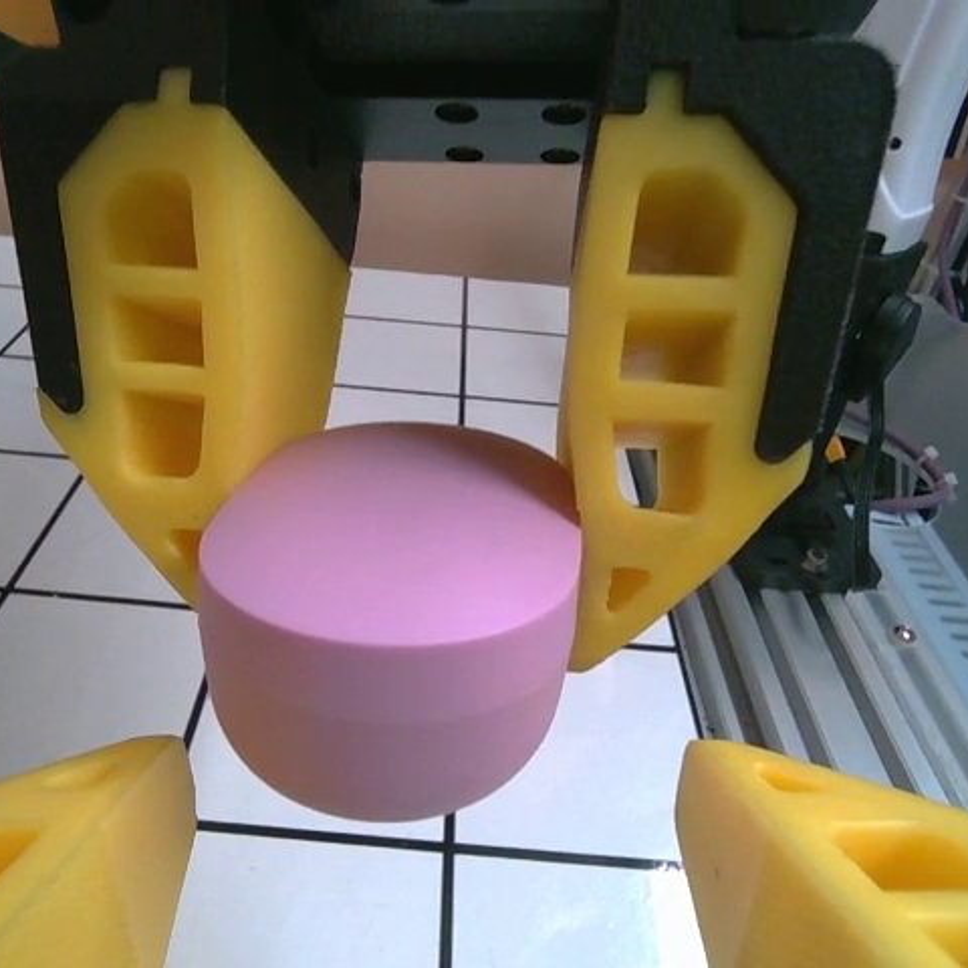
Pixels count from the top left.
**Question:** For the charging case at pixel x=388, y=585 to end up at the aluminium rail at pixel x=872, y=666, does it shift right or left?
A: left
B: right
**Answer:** B: right

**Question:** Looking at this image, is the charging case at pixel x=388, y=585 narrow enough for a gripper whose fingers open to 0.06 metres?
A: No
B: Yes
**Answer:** B: Yes

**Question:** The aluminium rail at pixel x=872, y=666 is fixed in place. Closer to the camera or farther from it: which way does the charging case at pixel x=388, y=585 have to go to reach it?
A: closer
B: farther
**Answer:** B: farther

